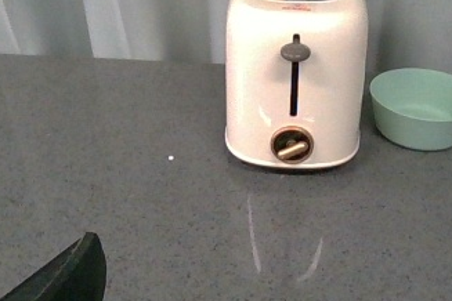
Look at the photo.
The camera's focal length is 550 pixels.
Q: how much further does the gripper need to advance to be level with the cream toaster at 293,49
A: 348 millimeters
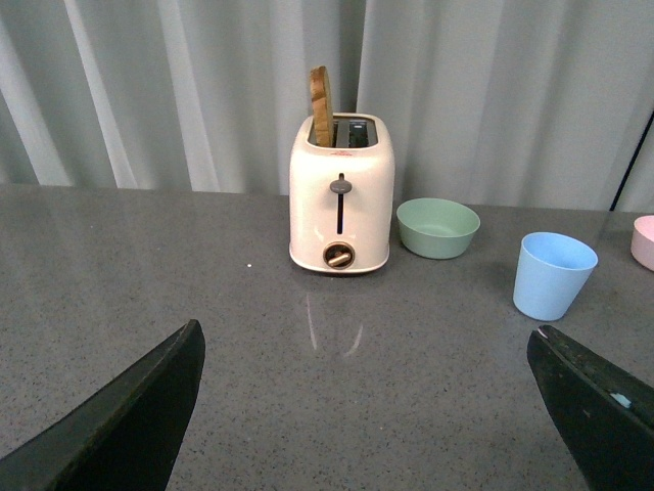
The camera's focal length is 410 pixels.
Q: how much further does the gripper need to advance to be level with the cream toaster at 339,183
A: 347 millimeters
